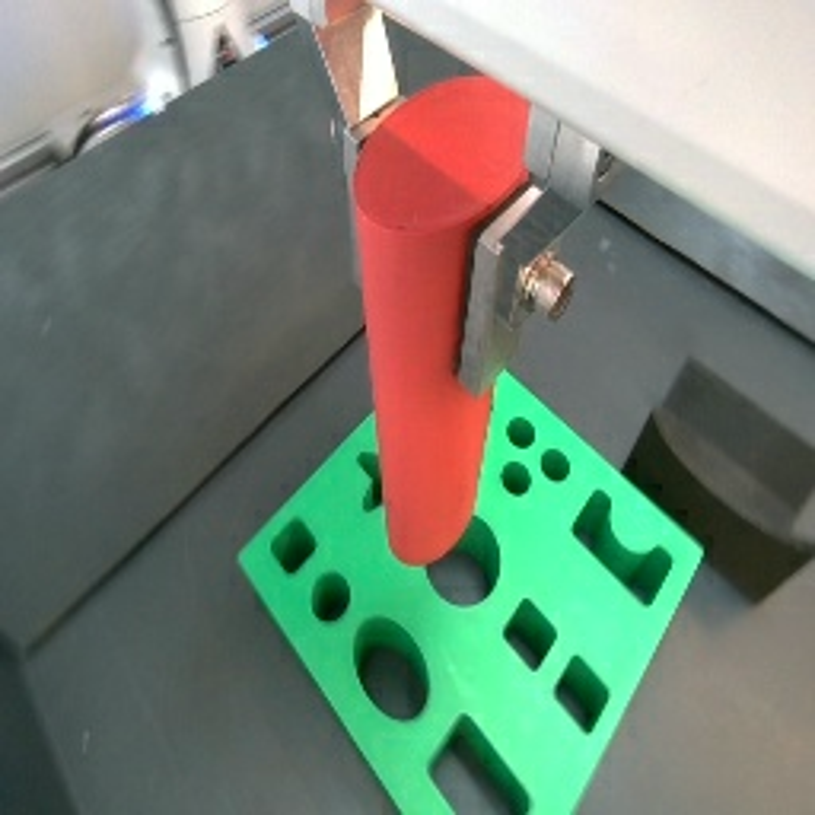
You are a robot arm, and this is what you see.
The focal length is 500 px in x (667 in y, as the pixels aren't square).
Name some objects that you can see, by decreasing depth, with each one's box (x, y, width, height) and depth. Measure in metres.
1. dark gray block: [624, 363, 191, 239], 0.415 m
2. green board with holes: [239, 376, 461, 439], 0.308 m

